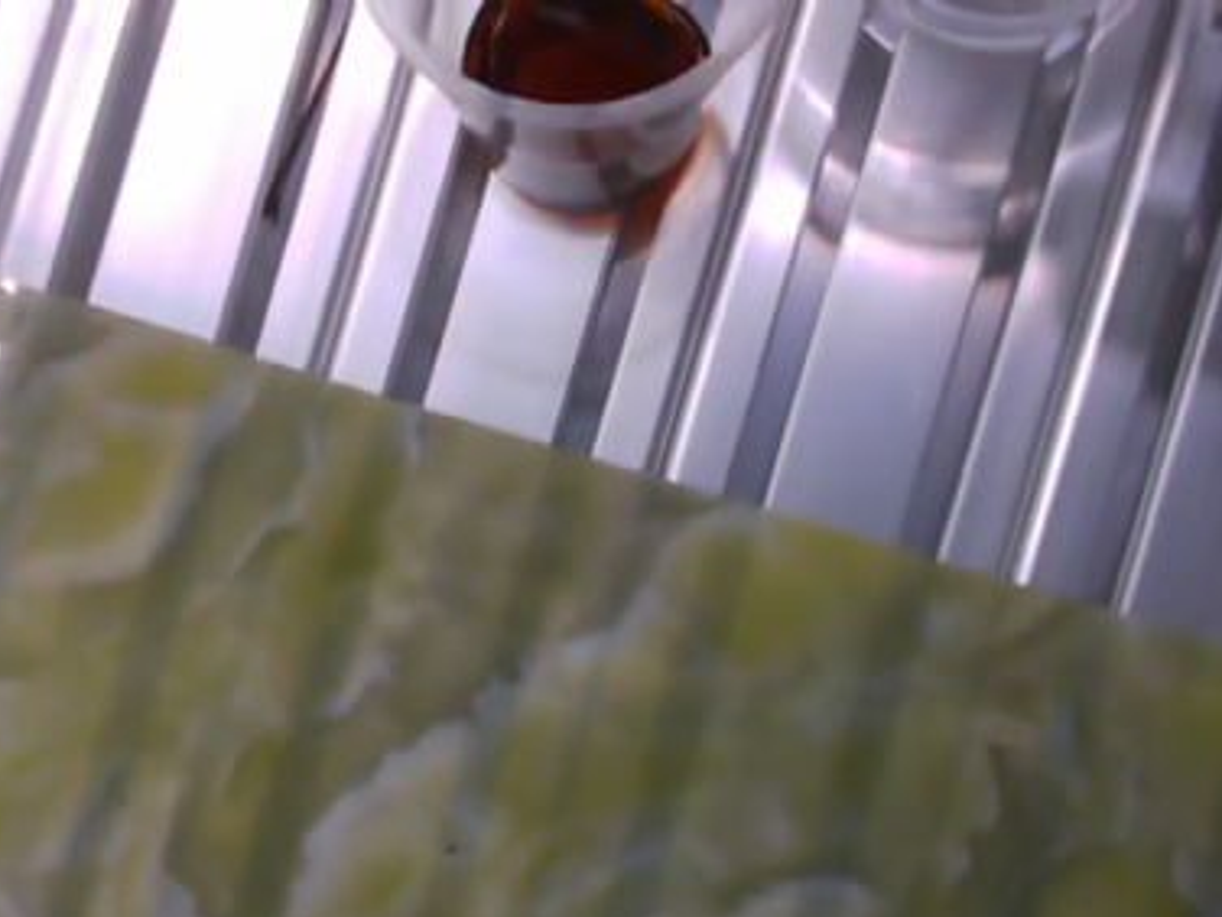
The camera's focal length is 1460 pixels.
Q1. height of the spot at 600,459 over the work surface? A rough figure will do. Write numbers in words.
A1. Zero inches.

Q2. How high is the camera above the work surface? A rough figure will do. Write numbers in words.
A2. Thirteen inches.

